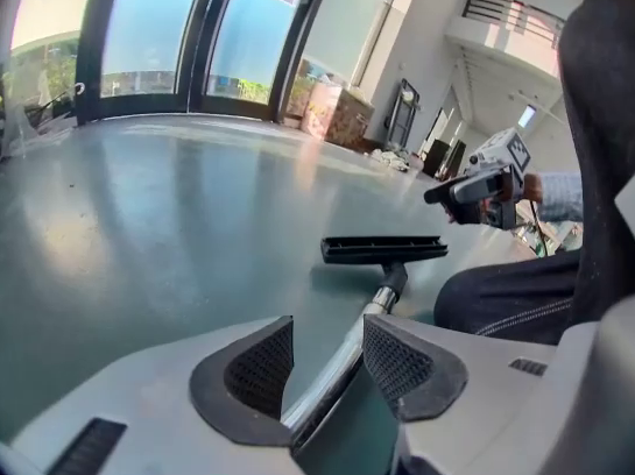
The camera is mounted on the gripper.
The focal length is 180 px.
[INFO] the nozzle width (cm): 5
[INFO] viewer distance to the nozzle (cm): 29
